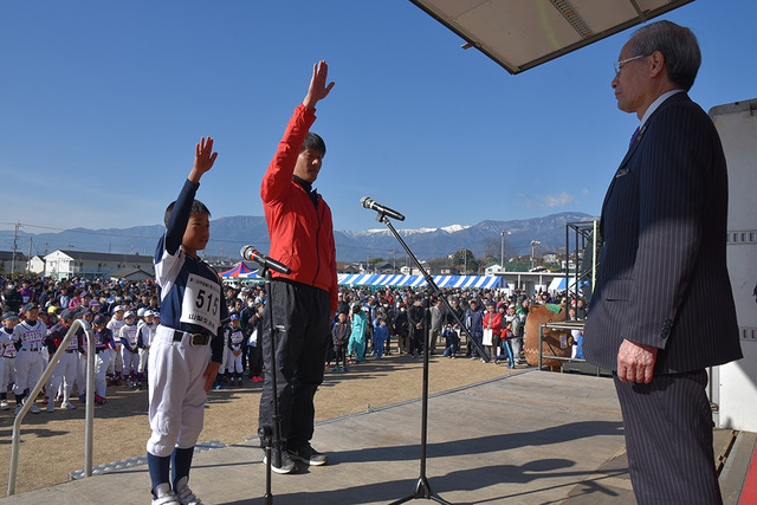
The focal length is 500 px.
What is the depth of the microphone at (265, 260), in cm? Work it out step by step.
Opposite edges: (240, 249), (290, 273)
Actual size across the line of sight ≈ 33.1 cm
Size in pixels = √((290 - 240)² + (273 - 249)²) = 55 px
Depth = focal length · actual size / size in pixels = 500 · 33.1 / 55 = 300.9 cm
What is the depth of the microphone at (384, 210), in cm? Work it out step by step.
Opposite edges: (360, 199), (403, 221)
Actual size across the line of sight ≈ 36.1 cm
Size in pixels = √((403 - 360)² + (221 - 199)²) = 48 px
Depth = focal length · actual size / size in pixels = 500 · 36.1 / 48 = 376.0 cm
